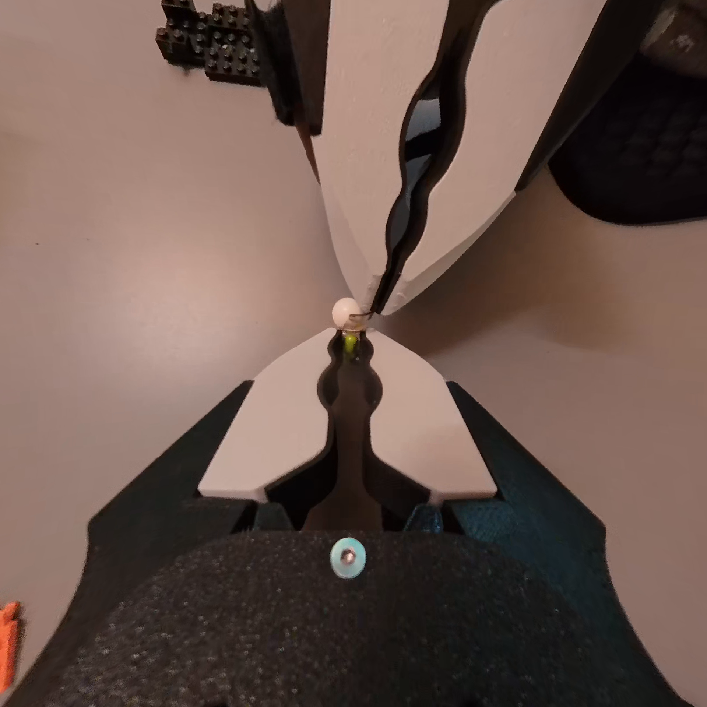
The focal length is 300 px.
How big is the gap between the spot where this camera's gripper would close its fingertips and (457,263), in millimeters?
80

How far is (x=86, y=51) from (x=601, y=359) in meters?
0.342

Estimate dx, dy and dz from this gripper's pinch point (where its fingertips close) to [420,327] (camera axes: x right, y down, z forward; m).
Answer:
(0.038, -0.005, 0.019)

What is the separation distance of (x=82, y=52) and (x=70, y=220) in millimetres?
104

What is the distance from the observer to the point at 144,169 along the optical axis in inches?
6.35

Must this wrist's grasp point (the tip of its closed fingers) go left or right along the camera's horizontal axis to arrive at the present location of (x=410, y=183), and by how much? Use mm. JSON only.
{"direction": "right", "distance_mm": 35}

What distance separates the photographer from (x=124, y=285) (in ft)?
0.493

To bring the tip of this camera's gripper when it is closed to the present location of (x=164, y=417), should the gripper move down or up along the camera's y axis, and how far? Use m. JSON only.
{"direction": "down", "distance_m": 0.040}

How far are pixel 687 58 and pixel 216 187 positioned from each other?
0.282 meters

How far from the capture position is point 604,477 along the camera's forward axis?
0.520ft

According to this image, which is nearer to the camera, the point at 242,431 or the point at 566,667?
the point at 566,667

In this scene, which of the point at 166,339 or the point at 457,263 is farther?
the point at 457,263

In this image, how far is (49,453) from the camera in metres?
0.134

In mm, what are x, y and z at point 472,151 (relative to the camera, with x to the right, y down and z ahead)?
(33, -55, 81)

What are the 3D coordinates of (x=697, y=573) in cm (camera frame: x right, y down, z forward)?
(17.9, 11.4, 15.4)

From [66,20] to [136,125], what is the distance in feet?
0.257

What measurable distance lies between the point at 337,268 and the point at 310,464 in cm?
12.0

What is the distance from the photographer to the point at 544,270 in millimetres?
176

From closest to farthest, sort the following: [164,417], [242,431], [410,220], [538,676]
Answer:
[538,676]
[242,431]
[410,220]
[164,417]

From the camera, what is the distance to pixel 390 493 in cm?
7.0

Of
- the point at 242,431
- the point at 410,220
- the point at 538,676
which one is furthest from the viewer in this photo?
the point at 410,220

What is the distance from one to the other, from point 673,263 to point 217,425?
269mm

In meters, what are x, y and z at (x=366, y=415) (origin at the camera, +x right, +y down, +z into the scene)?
(0.007, 0.032, 0.152)

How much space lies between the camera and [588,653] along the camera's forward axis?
4.0cm

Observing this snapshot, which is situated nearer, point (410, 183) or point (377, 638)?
point (377, 638)

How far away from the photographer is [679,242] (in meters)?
0.188

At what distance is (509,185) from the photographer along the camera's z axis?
86mm
